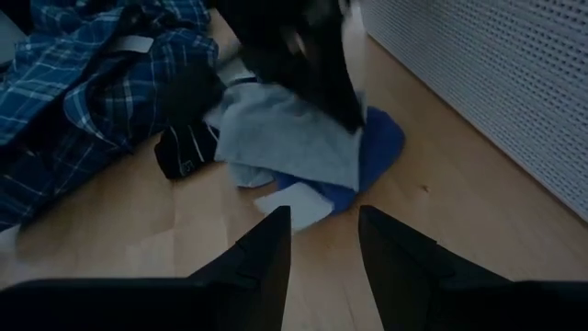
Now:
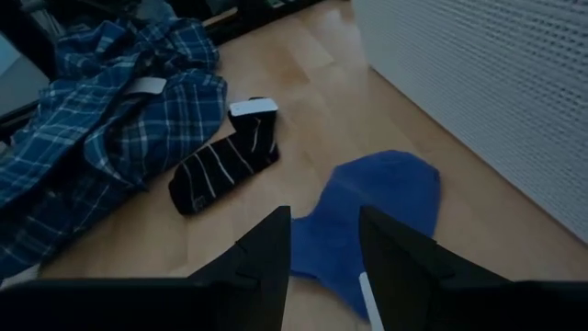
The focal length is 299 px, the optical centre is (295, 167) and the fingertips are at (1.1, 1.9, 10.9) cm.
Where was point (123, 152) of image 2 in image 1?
[107, 112]
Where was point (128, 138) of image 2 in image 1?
[112, 97]
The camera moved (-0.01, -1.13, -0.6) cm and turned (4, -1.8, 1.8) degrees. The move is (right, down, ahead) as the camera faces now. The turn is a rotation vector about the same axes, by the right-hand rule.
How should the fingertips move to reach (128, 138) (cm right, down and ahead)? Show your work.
In image 1: (112, 97)
Lens distortion: small
With the camera's turn undone = (112, 97) rotated by (-4, 1.8, -1.8) degrees = (125, 125)
Disparity in y = 125 - 138 = -13 px
Pixels from centre = 125 - 167 = -42 px
Depth = (focal length * move down - pixels from centre * move ahead) / disparity = (299 * (-1.13) - (-42) * (-0.6)) / (-13) = (-337.87 - 25.2) / (-13) = -363.07 / (-13) = 27.9 cm
Right of the camera = (x - centre x) * depth / focal length = (128 - 295) * 27.9 / 299 = -15.6 cm
Down from the camera = (y - centre y) * depth / focal length = (138 - 167) * 27.9 / 299 = -2.7 cm
From the fingertips = (right, down, depth) - fingertips = (-15.6, -2.7, 27.9) - (1.1, 1.9, 10.9) = (-16.7, -4.6, 17.0) cm
If I closed now, would that point be between the fingertips? no
